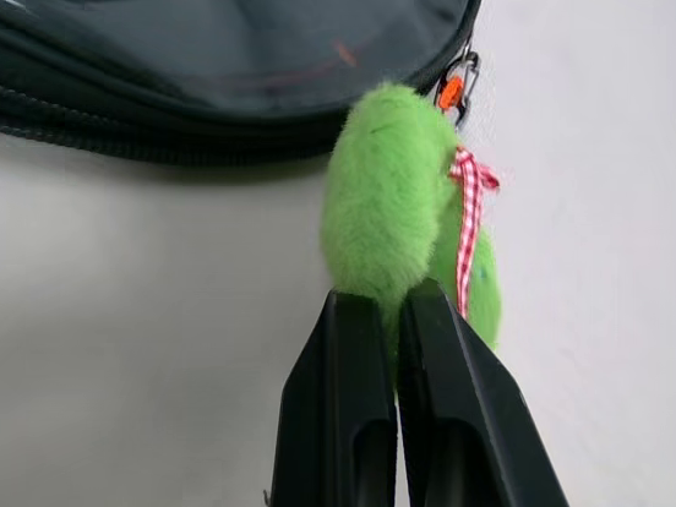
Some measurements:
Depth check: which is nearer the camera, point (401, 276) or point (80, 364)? Point (401, 276)
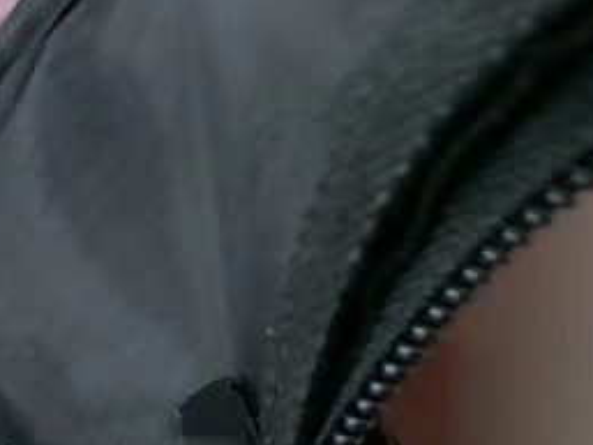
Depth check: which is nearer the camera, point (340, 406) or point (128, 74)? Point (340, 406)
